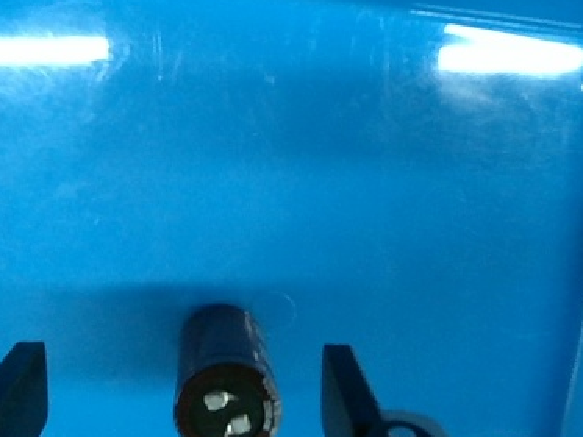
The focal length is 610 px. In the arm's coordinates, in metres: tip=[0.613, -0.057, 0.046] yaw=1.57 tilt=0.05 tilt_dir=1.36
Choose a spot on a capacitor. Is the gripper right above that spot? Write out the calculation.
Capacitor: at (227, 405)
Spot straight below the gripper: (182, 389)
Error right in the image ≈ 0.012 m
Error up in the image ≈ -0.003 m
Image right, in the arm's axes = (cos(yaw), sin(yaw)) = (cos(1.57), sin(1.57)) = (0.001, 1.000)
Image up, in the arm's axes = (-sin(yaw), cos(yaw)) = (-1.000, 0.001)
Move = error right * image right + error up * image up = 0.012 * (0.001, 1.000) + (-0.003) * (-1.000, 0.001) = (0.003, 0.012) m
Target = tip + move = (0.613, -0.057) + (0.003, 0.012) = (0.616, -0.045) m
Length of the move = sqrt(0.003^2 + 0.012^2) = 0.012 m
Lined up (within 0.02 m)? 0.012 < 0.02, so yes
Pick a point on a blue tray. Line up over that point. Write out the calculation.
Blue tray: at (67, 106)
Spot straight below the gripper: (182, 389)
Error right in the image ≈ -0.036 m
Error up in the image ≈ 0.077 m
Image right, in the arm's axes = (cos(yaw), sin(yaw)) = (cos(1.57), sin(1.57)) = (0.001, 1.000)
Image up, in the arm's axes = (-sin(yaw), cos(yaw)) = (-1.000, 0.001)
Move = error right * image right + error up * image up = -0.036 * (0.001, 1.000) + 0.077 * (-1.000, 0.001) = (-0.077, -0.036) m
Target = tip + move = (0.613, -0.057) + (-0.077, -0.036) = (0.536, -0.093) m
Length of the move = sqrt((-0.077)^2 + (-0.036)^2) = 0.085 m
Lined up before the move (within 0.02 m)? 0.085 >= 0.02, so no
